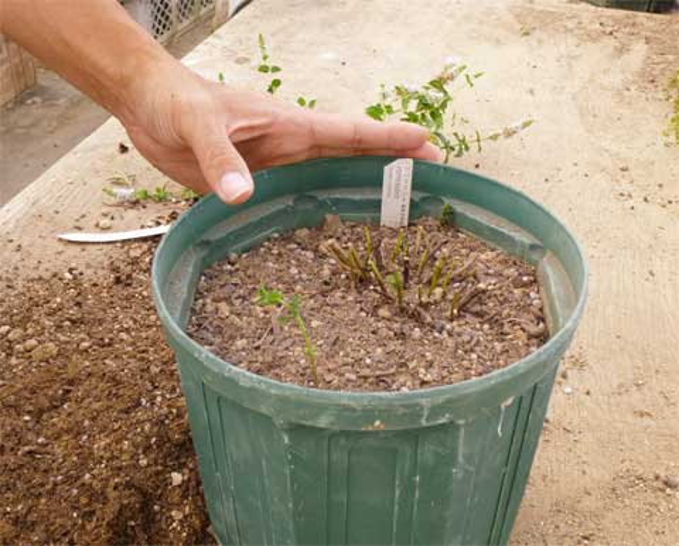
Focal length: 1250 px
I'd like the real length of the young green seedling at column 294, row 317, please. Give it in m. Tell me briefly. Taking its longest dimension, the young green seedling at column 294, row 317 measures about 0.069 m.
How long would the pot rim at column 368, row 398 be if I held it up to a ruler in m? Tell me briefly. The actual length of the pot rim at column 368, row 398 is close to 0.234 m.
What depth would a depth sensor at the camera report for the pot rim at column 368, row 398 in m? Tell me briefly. The pot rim at column 368, row 398 sits 0.704 m from the camera.
